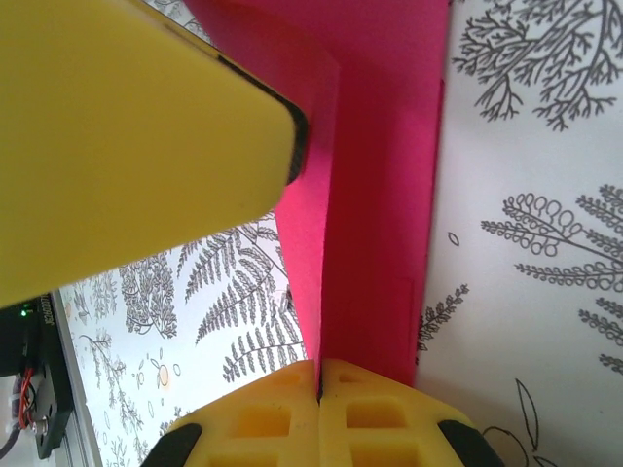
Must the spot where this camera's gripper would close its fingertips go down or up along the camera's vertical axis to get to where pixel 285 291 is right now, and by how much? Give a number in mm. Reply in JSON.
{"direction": "up", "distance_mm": 18}

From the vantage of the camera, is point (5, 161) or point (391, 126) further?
point (391, 126)

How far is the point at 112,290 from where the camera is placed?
22.1cm

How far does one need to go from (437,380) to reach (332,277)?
0.032m

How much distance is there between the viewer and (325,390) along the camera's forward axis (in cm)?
7.3

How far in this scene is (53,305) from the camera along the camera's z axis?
0.320 meters

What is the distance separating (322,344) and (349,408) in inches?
0.95

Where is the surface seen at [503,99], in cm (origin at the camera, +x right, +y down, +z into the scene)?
(3.7, -2.6, 7.3)

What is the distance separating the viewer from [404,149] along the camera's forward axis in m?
0.083

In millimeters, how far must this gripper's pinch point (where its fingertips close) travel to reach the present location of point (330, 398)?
24

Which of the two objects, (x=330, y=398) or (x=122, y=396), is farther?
(x=122, y=396)

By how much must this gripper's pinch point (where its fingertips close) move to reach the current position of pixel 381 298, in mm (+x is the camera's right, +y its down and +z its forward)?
(14, -21, -8)

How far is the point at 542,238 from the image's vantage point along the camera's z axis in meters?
0.068

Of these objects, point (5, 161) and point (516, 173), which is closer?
point (5, 161)

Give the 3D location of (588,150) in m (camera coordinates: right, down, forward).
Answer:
(0.046, -0.014, 0.063)

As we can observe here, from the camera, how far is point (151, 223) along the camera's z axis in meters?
0.042

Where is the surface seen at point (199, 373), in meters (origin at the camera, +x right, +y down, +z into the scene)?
(-0.045, 0.055, 0.148)

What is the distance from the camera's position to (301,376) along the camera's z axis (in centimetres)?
8.0

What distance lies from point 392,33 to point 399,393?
7.5cm

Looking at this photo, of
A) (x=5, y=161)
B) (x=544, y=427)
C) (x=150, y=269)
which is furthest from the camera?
(x=150, y=269)

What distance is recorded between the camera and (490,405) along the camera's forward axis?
0.072 m

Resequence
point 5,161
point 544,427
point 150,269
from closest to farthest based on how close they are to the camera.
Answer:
1. point 5,161
2. point 544,427
3. point 150,269

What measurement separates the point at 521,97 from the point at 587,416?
0.057 metres

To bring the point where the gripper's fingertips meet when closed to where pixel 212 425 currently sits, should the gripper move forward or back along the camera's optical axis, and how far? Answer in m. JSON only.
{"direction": "back", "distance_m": 0.031}

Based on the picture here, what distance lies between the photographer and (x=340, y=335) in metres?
0.090

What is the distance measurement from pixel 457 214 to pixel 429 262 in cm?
1.2

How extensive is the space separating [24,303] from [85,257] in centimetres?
36.3
